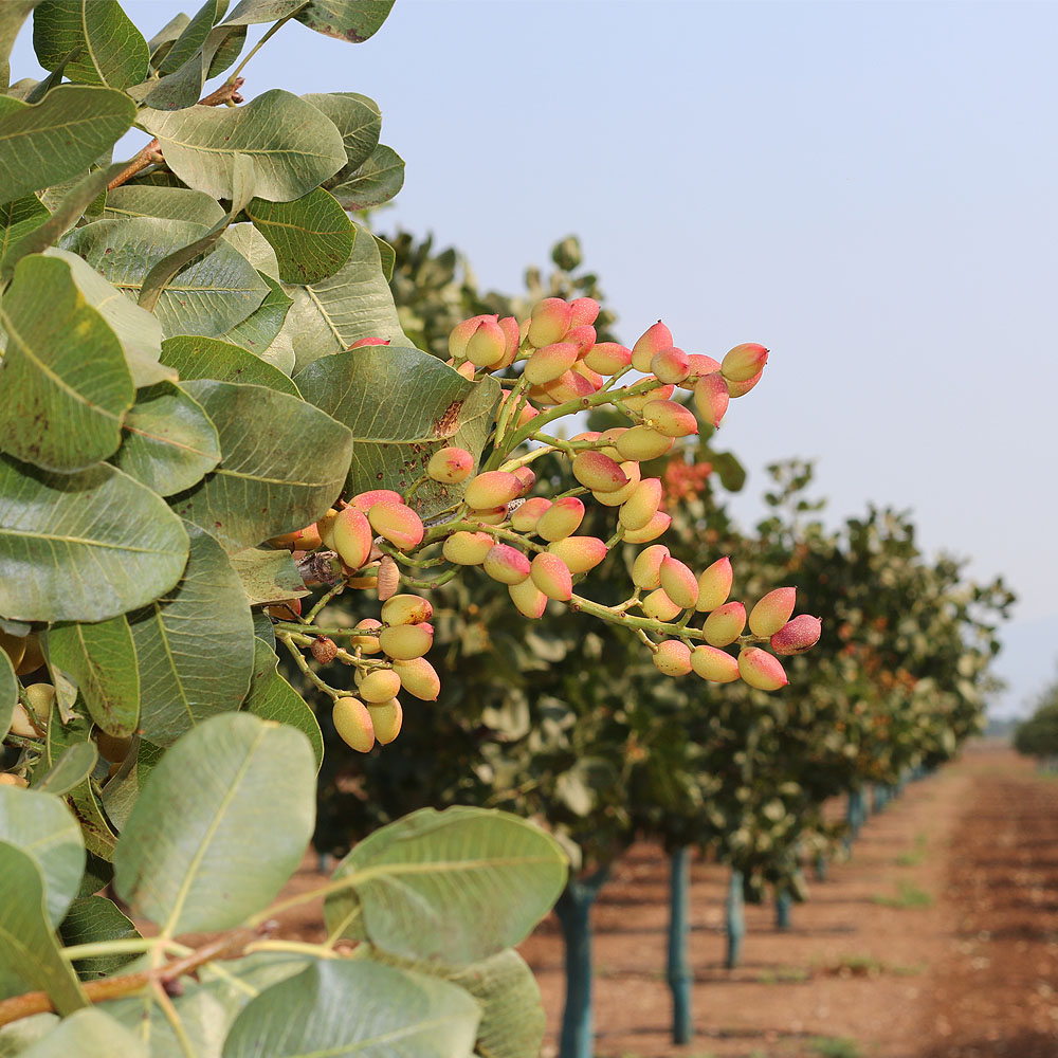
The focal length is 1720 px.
### Which is further off, the unripe pistachio at (352, 536) or the green leaf at (447, 886)? Answer in a sentence.
It's the unripe pistachio.

### Am I right that the unripe pistachio at (352, 536) is wider than 0.031 m? Reply YES or NO.
NO

### Work out how far the green leaf at (447, 886) is from the unripe pistachio at (352, 536). Tell me briefly.
About 0.19 m apart.

### In the real world, how wide is the green leaf at (447, 886)? Tell me briefly.
The green leaf at (447, 886): about 0.05 m.

